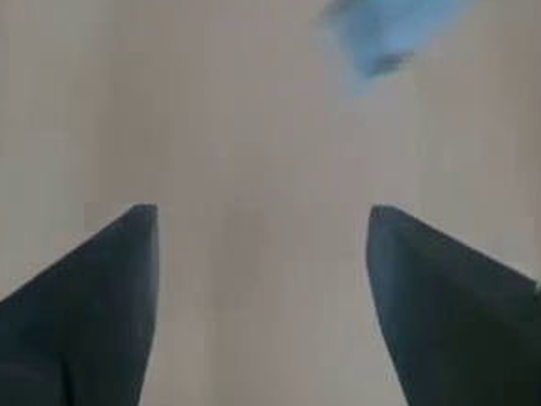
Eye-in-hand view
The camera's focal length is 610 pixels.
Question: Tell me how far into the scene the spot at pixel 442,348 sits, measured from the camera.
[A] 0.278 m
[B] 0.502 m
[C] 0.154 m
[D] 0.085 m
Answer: D

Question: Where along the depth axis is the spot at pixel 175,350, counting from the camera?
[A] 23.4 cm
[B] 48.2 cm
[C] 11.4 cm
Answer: A

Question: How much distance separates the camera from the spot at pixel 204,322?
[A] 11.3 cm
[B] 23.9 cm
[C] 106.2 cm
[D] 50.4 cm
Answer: B

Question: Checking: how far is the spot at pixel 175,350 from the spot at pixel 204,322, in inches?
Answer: 0.6 in

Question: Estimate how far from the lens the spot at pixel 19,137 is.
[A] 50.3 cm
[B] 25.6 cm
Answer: B

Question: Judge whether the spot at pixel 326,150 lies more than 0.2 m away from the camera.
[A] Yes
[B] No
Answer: A

